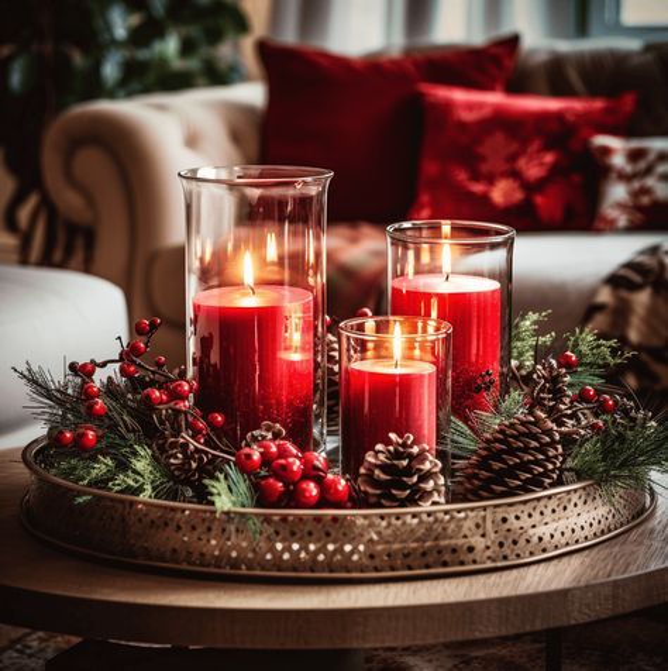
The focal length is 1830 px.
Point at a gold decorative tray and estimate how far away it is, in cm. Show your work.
Position in the image: (323, 532)
Endpoints: (27, 527), (636, 523)
Span in the image = sqrt((636 - 27)^2 + (527 - 523)^2) = 609 px
Real span ≈ 38.8 cm
Depth = focal length * real span / span in the image = 1830 * 38.8 / 609 = 116.6 cm
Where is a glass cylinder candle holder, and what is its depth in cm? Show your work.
Position in the image: (258, 295)
Endpoints: (250, 165), (267, 419)
Span in the image = sqrt((267 - 250)^2 + (419 - 165)^2) = 255 px
Real span ≈ 17.8 cm
Depth = focal length * real span / span in the image = 1830 * 17.8 / 255 = 127.7 cm
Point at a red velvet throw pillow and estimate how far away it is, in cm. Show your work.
Position in the image: (364, 116)
Endpoints: (262, 150), (513, 65)
Span in the image = sqrt((513 - 262)^2 + (150 - 65)^2) = 265 px
Real span ≈ 41.3 cm
Depth = focal length * real span / span in the image = 1830 * 41.3 / 265 = 285.2 cm
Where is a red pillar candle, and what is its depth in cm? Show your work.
Position in the image: (255, 357)
Endpoints: (247, 257), (302, 447)
Span in the image = sqrt((302 - 247)^2 + (447 - 257)^2) = 198 px
Real span ≈ 13.8 cm
Depth = focal length * real span / span in the image = 1830 * 13.8 / 198 = 127.5 cm
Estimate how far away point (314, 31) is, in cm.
388.6
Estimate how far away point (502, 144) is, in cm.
272.2
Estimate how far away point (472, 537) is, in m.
1.17
